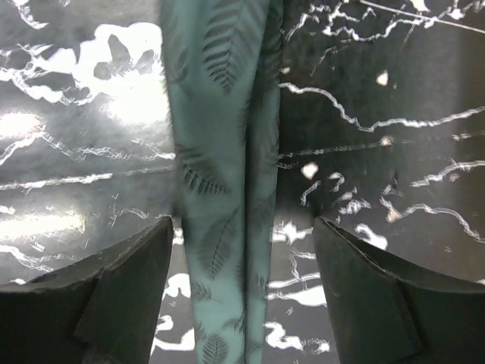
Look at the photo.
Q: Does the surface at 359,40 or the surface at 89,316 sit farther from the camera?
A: The surface at 359,40.
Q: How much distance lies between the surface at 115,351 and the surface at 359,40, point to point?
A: 0.137 metres.
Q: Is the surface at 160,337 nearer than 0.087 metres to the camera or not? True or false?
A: False.
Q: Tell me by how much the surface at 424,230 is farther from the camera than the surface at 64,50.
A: 0.024 metres.
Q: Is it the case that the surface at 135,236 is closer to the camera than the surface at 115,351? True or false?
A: False.
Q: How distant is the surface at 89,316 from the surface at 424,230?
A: 0.151 metres.
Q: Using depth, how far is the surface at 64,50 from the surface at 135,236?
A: 0.085 metres.
